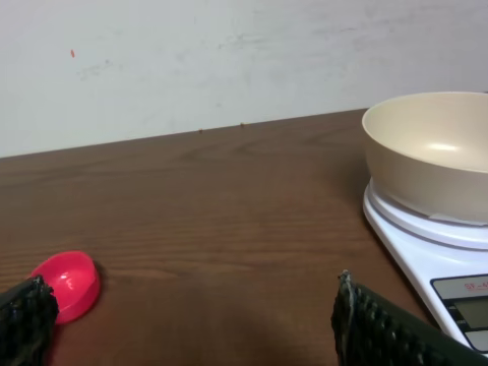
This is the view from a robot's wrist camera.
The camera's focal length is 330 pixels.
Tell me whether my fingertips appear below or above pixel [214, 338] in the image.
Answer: above
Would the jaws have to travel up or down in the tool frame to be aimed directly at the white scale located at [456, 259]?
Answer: down
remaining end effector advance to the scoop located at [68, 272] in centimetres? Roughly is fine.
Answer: 17cm
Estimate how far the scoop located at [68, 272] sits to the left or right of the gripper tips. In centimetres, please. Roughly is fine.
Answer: left by 12cm
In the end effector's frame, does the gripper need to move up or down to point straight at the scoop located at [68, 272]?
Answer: down
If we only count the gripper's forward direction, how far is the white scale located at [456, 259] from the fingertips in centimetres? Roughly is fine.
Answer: 14cm
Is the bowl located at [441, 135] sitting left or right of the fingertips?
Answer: right
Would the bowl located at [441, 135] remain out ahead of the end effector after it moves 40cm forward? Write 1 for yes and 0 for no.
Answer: 0
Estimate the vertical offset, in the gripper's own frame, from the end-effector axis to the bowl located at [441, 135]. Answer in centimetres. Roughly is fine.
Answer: down by 4cm
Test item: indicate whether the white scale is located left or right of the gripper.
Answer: right
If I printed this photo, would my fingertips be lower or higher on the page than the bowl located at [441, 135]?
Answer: lower
